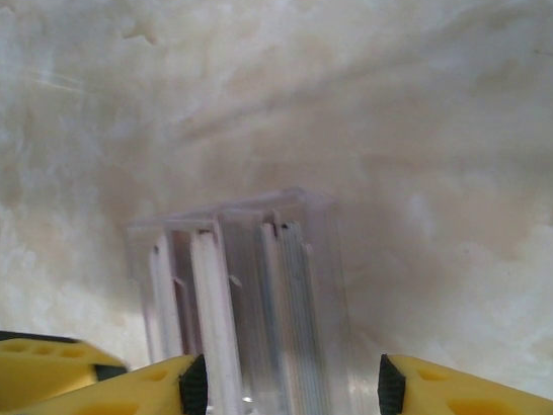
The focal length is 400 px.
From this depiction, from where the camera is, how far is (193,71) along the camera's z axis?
210mm

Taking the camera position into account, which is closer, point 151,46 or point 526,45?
point 526,45

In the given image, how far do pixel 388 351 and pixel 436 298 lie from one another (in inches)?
1.20

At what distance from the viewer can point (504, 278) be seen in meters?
0.135

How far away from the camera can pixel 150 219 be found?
23.1 cm

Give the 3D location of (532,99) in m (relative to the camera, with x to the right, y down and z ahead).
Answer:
(0.085, -0.036, 0.130)

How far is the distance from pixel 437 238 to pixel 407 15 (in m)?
0.085

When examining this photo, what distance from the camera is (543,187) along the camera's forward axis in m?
0.129

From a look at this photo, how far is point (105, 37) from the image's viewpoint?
248 millimetres

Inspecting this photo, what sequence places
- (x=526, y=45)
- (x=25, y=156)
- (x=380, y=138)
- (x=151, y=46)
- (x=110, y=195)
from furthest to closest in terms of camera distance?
(x=25, y=156), (x=110, y=195), (x=151, y=46), (x=380, y=138), (x=526, y=45)

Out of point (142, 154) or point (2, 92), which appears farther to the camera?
point (2, 92)

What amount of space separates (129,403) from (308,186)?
12.2cm

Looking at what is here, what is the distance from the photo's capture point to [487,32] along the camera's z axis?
0.137 m

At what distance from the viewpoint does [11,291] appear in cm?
32.3

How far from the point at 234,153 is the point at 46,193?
0.172 meters

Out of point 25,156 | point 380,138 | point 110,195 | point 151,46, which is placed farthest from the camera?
point 25,156

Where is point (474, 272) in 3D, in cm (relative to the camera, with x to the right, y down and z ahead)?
(7.2, 2.4, 14.0)

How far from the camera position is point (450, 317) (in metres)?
0.145

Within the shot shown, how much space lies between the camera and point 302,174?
0.582 ft

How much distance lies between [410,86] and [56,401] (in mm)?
146

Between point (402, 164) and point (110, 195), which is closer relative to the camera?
point (402, 164)

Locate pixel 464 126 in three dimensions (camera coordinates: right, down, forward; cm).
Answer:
(6.8, -2.9, 14.1)
